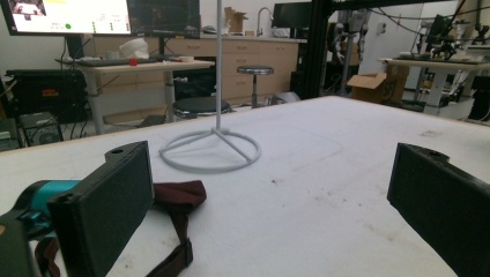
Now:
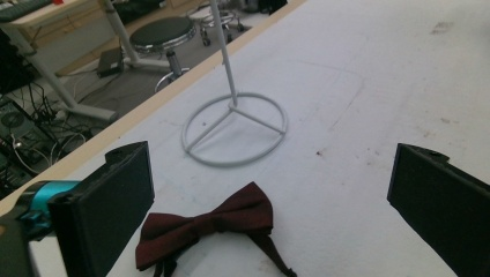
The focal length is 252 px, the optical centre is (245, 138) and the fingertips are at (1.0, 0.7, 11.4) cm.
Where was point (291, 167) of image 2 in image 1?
[243, 184]
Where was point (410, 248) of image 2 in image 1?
[325, 268]
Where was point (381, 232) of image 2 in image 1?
[301, 248]
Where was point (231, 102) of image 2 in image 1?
[215, 126]
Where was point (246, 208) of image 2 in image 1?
[181, 190]
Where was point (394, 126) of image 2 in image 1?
[355, 180]
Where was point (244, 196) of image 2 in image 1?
[185, 185]
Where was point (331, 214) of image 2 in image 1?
[258, 222]
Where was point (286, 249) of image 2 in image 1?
[198, 235]
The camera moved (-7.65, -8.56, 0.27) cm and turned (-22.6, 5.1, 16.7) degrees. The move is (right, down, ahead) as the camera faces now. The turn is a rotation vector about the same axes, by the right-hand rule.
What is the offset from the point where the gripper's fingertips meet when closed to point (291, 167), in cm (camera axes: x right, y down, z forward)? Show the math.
Same point in image 1: (243, 184)
Lens distortion: small
Without the rotation = (243, 184) rotated by (22.6, -5.1, -16.7) degrees = (219, 87)
Disparity in y = 87 - 167 = -80 px
Pixels from centre = 87 - 138 = -51 px
Depth = (focal length * move down - pixels from centre * move ahead) / disparity = (252 * (-8.56) - (-51) * 0.27) / (-80) = (-2157.12 - (-13.77)) / (-80) = -2143.35 / (-80) = 26.8 cm
Right of the camera = (x - centre x) * depth / focal length = (291 - 245) * 26.8 / 252 = 4.9 cm
Down from the camera = (y - centre y) * depth / focal length = (167 - 138) * 26.8 / 252 = 3.1 cm
Offset = (right, down, depth) - fingertips = (4.9, 3.1, 26.8) - (1.0, 0.7, 11.4) = (3.9, 2.4, 15.4) cm
Would the fingertips close on that exact spot? no
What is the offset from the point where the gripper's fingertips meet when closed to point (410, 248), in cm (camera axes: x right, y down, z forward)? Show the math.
Same point in image 1: (325, 268)
Lens distortion: small
Without the rotation = (325, 268) rotated by (22.6, -5.1, -16.7) degrees = (311, 137)
Disparity in y = 137 - 248 = -111 px
Pixels from centre = 137 - 138 = -1 px
Depth = (focal length * move down - pixels from centre * move ahead) / disparity = (252 * (-8.56) - (-1) * 0.27) / (-111) = (-2157.12 - (-0.27)) / (-111) = -2156.85 / (-111) = 19.4 cm
Right of the camera ~ 12.9 cm
Down from the camera ~ 8.7 cm
Offset = (right, down, depth) - fingertips = (12.9, 8.7, 19.4) - (1.0, 0.7, 11.4) = (11.9, 8.0, 8.0) cm
Would the fingertips close on that exact spot? no
